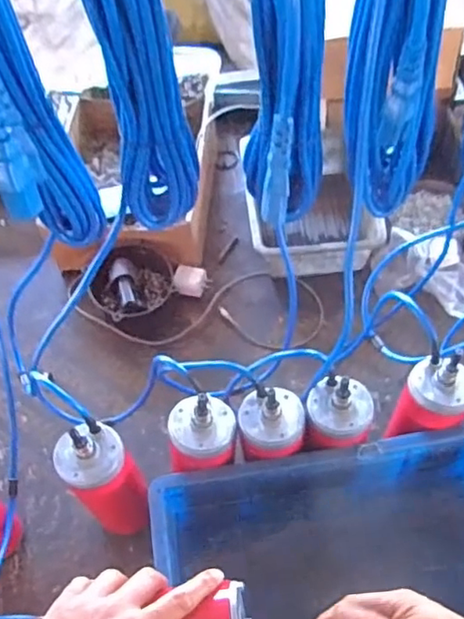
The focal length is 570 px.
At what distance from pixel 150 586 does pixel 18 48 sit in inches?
15.76

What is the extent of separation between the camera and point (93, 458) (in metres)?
0.597

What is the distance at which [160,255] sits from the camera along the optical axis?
93.1cm

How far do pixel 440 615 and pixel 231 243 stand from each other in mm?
710

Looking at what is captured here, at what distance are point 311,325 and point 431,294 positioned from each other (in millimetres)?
186

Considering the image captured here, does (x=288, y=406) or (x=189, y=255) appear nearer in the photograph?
(x=288, y=406)

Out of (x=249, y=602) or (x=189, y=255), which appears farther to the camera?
(x=189, y=255)

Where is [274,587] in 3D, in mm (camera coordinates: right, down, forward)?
(51, 338, 639)

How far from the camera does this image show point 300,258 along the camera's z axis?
92.7 centimetres

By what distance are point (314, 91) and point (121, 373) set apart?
1.704ft

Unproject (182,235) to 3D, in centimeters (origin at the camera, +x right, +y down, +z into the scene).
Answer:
(-6.9, -9.6, 93.7)

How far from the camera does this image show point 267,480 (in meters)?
0.634

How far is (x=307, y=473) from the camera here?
2.046 ft

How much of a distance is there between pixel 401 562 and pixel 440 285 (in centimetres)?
43.4

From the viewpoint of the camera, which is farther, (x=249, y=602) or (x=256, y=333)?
(x=256, y=333)

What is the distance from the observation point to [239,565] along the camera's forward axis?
2.108ft

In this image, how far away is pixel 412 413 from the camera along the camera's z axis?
0.631 metres

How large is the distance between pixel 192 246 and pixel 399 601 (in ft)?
2.115

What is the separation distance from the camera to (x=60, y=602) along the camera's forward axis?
44.6cm

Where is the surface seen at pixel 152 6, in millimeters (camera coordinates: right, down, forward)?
(-47, -181, 437)

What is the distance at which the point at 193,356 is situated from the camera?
35.00 inches
